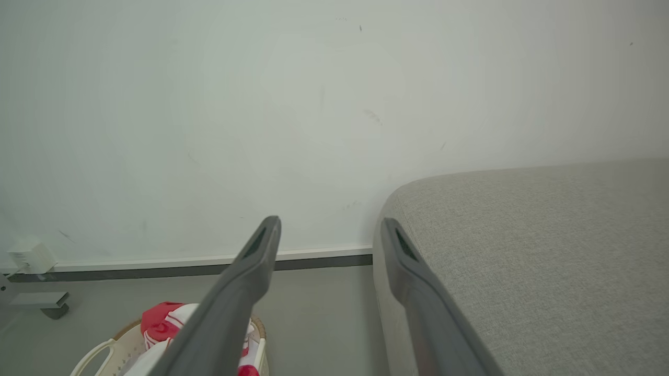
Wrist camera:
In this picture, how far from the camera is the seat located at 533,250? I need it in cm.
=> roughly 27 centimetres
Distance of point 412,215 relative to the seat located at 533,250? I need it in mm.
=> roughly 164 millimetres
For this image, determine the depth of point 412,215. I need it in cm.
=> roughly 40 centimetres
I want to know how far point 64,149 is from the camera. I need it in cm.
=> roughly 59 centimetres
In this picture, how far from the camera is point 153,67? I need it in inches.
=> roughly 20 inches
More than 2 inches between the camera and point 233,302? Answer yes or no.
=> yes
